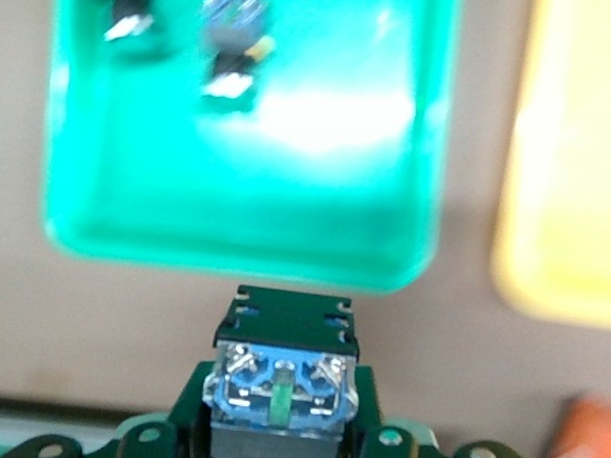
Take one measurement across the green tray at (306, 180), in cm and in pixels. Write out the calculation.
Real size ~ 25.4 cm
Edge pixels: (52, 58), (450, 84)
Size in the image = sqrt((450 - 52)**2 + (84 - 58)**2) = 399 px
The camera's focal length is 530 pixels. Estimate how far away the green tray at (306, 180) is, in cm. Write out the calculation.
Distance = focal length * real size / size in the image = 530 * 25.4 / 399 = 33.7 cm
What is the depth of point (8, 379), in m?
0.38
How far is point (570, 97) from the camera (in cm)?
33.5
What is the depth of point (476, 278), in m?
0.35
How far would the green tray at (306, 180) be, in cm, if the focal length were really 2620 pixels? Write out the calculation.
Distance = focal length * real size / size in the image = 2620 * 25.4 / 399 = 166.8 cm
